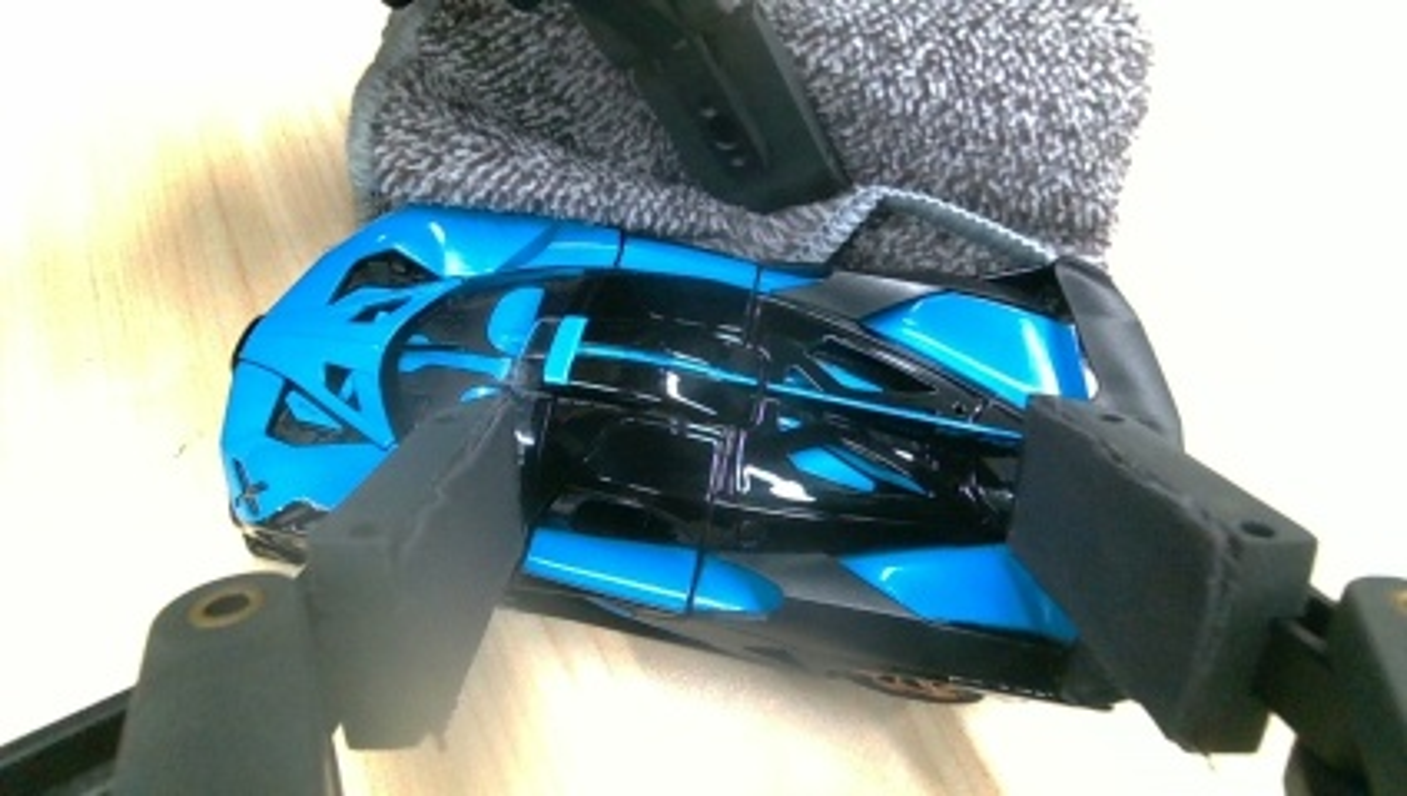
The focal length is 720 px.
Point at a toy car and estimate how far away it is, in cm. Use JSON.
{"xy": [768, 426], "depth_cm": 10.2}
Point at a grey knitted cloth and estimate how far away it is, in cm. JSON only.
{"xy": [980, 94], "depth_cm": 12.3}
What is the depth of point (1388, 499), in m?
0.135
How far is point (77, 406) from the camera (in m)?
0.140
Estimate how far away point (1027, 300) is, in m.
0.116
